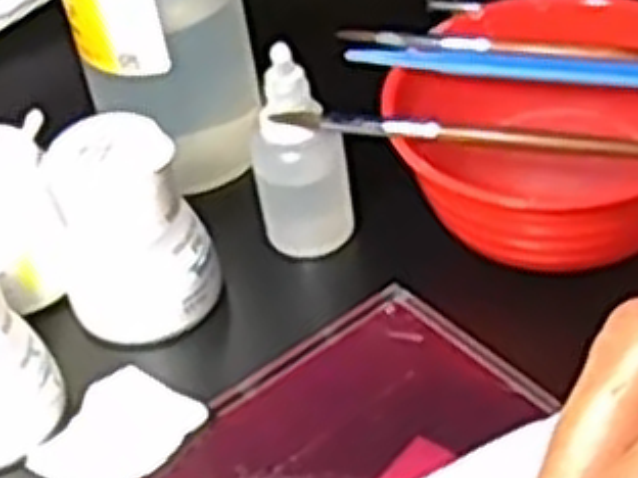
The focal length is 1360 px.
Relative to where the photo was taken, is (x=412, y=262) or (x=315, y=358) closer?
(x=315, y=358)

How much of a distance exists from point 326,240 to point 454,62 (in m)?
0.074

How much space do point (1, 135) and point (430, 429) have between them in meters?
0.172

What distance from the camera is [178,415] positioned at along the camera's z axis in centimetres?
40.3

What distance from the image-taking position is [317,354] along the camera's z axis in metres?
0.422

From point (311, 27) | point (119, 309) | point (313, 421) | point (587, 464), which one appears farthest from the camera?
point (311, 27)

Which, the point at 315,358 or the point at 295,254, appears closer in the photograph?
the point at 315,358

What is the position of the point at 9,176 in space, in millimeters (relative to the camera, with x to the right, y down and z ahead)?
(-99, -20, 441)

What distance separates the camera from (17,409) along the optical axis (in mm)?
409

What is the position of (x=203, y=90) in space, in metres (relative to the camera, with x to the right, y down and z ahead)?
(-0.047, -0.060, 0.559)

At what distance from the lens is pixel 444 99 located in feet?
1.488

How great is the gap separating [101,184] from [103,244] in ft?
0.073

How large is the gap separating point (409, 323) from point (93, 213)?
0.105 meters

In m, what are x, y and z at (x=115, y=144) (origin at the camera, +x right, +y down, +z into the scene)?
(-0.063, -0.029, 0.430)

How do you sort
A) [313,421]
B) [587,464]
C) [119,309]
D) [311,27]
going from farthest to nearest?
[311,27] > [119,309] > [313,421] > [587,464]

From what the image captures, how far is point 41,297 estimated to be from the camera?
45.5cm

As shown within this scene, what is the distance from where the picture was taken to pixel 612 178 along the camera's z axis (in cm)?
43.3

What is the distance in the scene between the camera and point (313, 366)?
41.8 centimetres

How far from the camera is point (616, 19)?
459 mm

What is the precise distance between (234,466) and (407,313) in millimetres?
78

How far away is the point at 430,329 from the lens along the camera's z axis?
1.387ft

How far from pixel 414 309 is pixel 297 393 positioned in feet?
0.157

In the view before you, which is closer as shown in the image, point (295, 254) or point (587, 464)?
point (587, 464)
